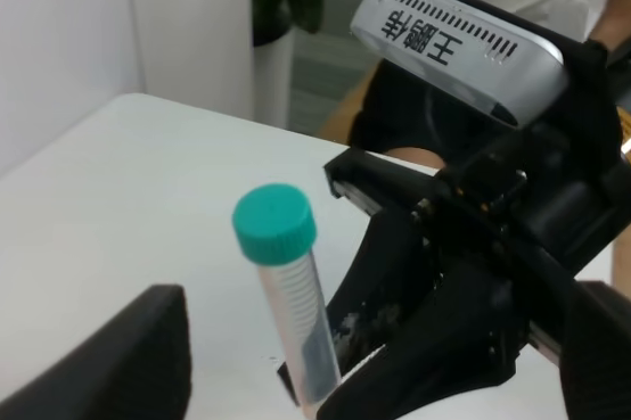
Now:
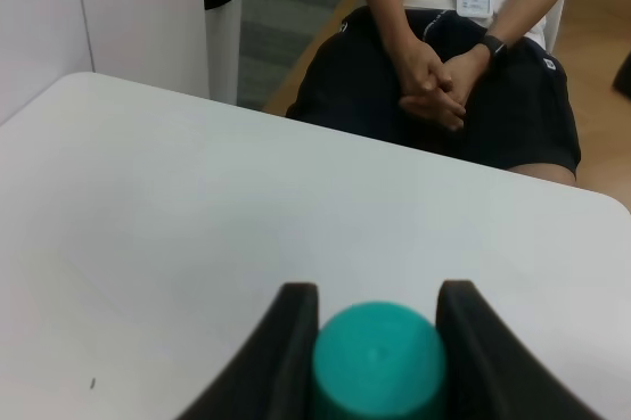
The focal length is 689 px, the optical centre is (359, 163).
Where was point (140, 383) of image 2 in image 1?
hidden
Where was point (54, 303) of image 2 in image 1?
[92, 274]
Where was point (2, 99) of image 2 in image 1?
[64, 113]
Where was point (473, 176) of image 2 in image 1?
hidden
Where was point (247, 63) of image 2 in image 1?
[299, 96]
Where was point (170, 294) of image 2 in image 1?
[186, 272]
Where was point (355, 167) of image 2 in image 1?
hidden
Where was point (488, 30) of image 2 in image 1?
hidden
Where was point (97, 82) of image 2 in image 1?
[145, 102]
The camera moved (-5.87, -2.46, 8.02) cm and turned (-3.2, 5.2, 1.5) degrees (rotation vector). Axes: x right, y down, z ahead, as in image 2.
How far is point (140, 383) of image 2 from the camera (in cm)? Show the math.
In image 1: hidden, so can't triangulate
Depth by eye ~ 38.8 cm
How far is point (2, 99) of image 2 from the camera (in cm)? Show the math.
In image 1: (64, 113)
Lens distortion: small
With the camera's turn undone = (64, 113) rotated by (3.2, -5.2, -1.5) degrees = (-17, 80)
Shift in x = -17 - 2 = -19 px
Pixels from centre = -17 - 359 = -376 px
Depth = (focal length * move right - pixels from centre * move ahead) / shift = (689 * (-5.87) - (-376) * 8.02) / (-19) = (-4044.43 - (-3015.52)) / (-19) = -1028.91 / (-19) = 54.2 cm
